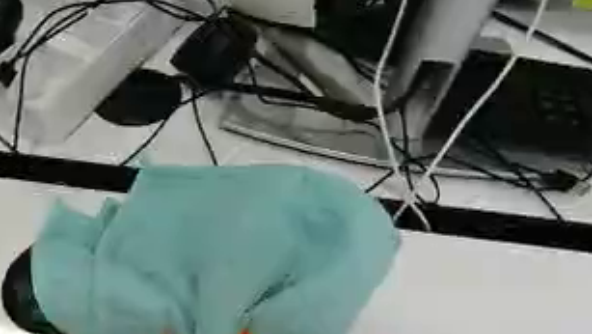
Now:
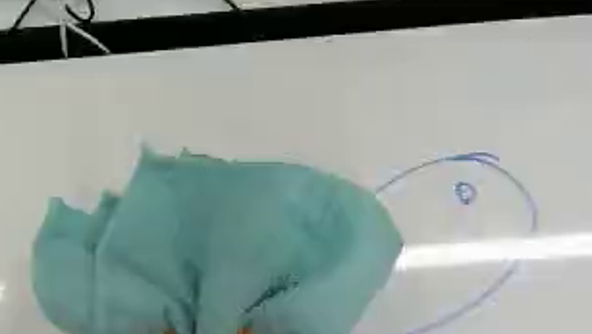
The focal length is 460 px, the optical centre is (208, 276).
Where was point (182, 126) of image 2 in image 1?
[519, 315]
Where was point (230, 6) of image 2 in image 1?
[555, 216]
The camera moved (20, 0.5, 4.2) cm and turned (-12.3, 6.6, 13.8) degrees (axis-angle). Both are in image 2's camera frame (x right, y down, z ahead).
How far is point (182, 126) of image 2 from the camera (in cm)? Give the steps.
In image 1: (519, 315)
Lens distortion: small
With the camera's turn undone = (519, 315) rotated by (12.3, -6.6, -13.8) degrees = (442, 151)
Shift in x = 442 - 182 = 260 px
Pixels from centre = 442 - 208 = 234 px
Depth = (focal length * move right - pixels from centre * move ahead) / shift = (460 * 20 - 234 * 4.2) / 260 = (9200 - 982.8) / 260 = 8217.2 / 260 = 31.6 cm
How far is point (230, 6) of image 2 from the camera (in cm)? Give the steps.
In image 1: (555, 216)
Lens distortion: small
With the camera's turn undone = (555, 216) rotated by (12.3, -6.6, -13.8) degrees = (464, 44)
Shift in x = 464 - 230 = 234 px
Pixels from centre = 464 - 208 = 256 px
Depth = (focal length * move right - pixels from centre * move ahead) / shift = (460 * 20 - 256 * 4.2) / 234 = (9200 - 1075.2) / 234 = 8124.8 / 234 = 34.7 cm
